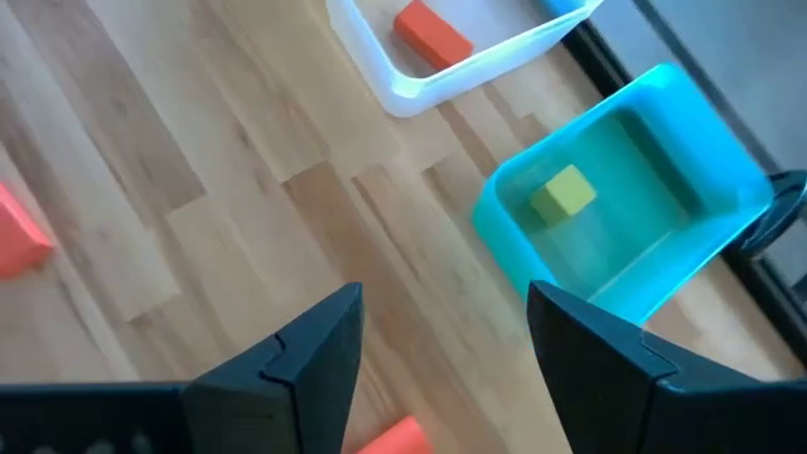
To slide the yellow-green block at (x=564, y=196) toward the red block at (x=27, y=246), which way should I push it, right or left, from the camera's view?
left
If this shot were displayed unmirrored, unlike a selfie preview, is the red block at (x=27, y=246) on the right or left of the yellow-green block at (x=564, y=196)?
left
